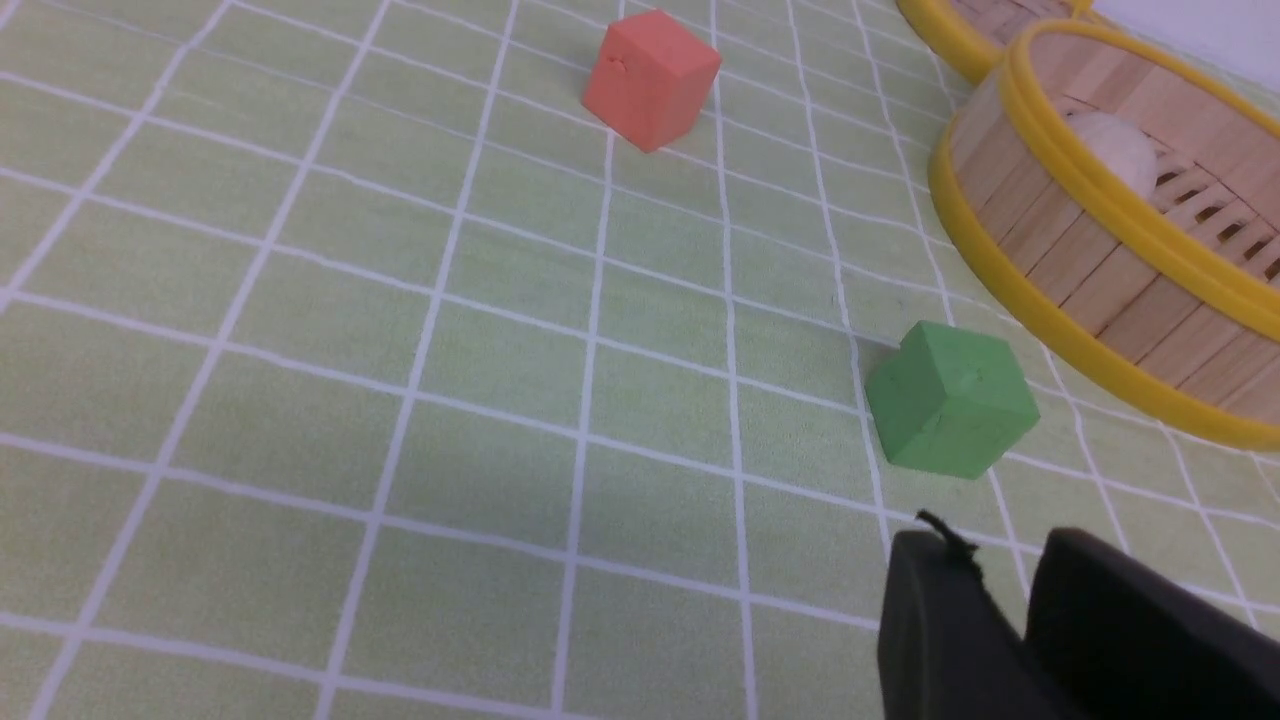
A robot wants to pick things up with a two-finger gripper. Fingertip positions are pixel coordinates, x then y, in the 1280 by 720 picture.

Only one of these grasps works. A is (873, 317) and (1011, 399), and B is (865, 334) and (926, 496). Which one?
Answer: B

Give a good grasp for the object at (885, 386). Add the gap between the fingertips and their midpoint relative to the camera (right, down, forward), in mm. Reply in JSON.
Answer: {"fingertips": [[856, 379], [1007, 464]], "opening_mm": 57, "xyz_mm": [95, 17, 299]}

